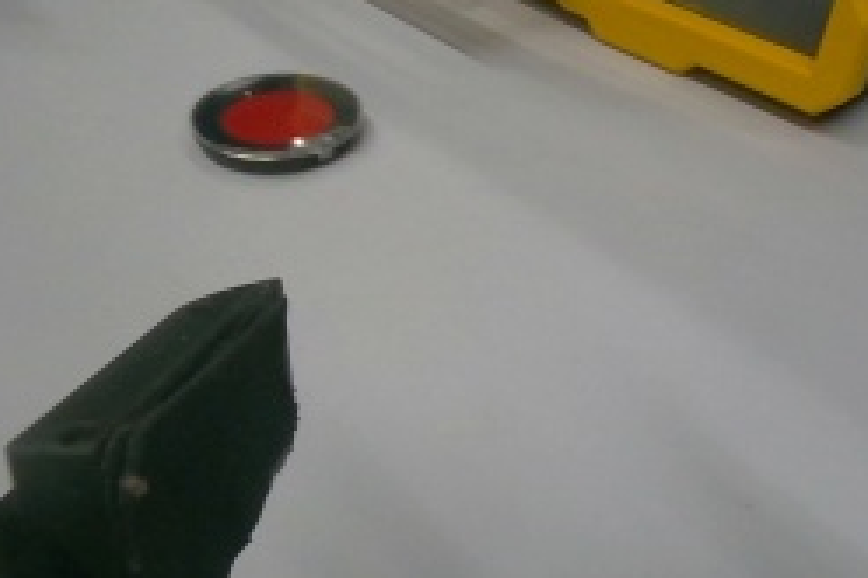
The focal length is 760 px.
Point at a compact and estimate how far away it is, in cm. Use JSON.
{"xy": [281, 120], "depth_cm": 27.9}
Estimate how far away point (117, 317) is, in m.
0.208
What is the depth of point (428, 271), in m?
0.233
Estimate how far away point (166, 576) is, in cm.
6.6
